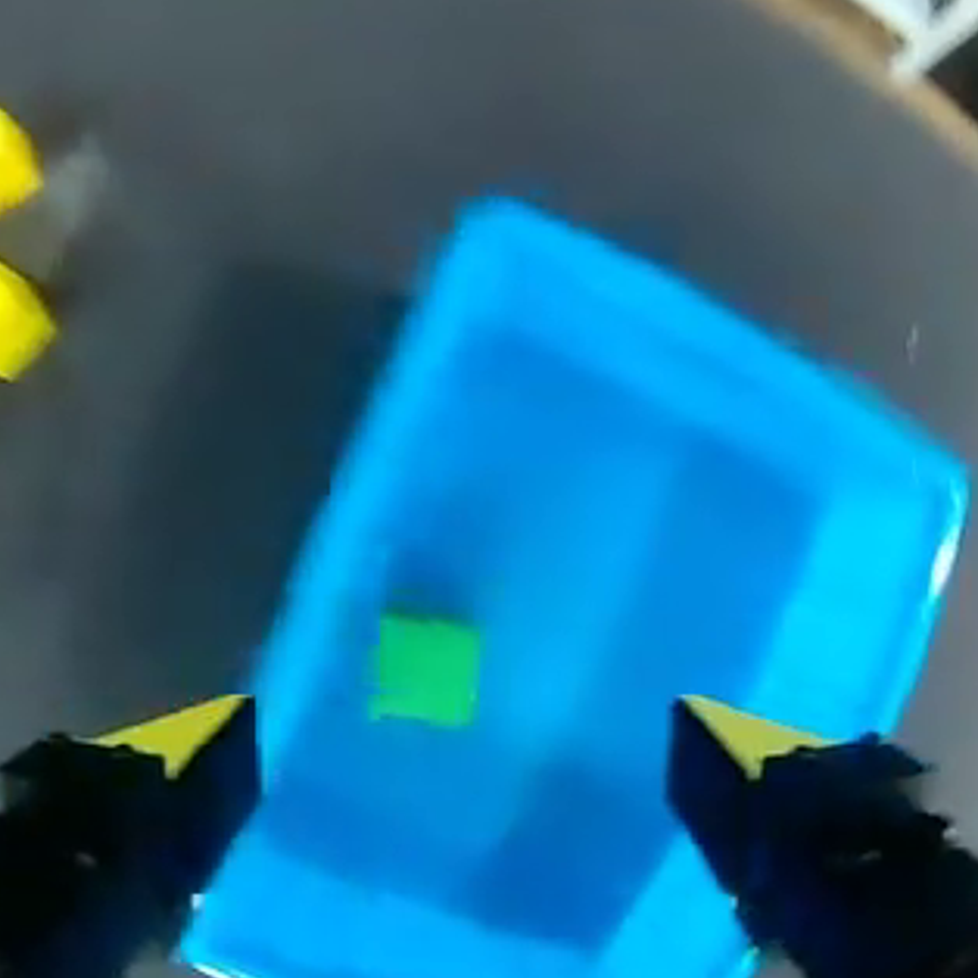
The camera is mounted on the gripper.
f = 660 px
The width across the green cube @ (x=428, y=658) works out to three centimetres.
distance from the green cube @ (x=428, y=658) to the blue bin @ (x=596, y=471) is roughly eight centimetres
